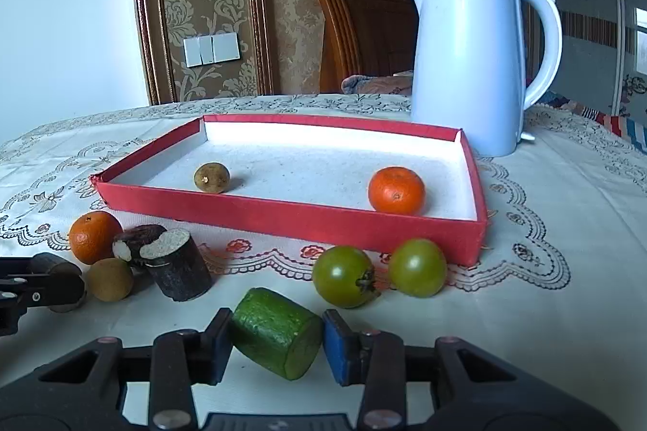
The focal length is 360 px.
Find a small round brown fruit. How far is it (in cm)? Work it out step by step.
Location: (211, 177)
Edge pixels: (193, 177), (229, 177)
Apparent size = 229 - 193 = 36 px
Real size ≈ 3.2 cm
Depth = focal length * real size / apparent size = 360 * 3.2 / 36 = 32.0 cm
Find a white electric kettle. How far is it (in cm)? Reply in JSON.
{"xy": [471, 57], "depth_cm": 33.1}
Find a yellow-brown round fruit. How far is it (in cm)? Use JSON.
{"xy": [109, 277], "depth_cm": 20.3}
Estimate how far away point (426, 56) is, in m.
0.371
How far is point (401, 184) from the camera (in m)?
0.243
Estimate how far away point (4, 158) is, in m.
0.577
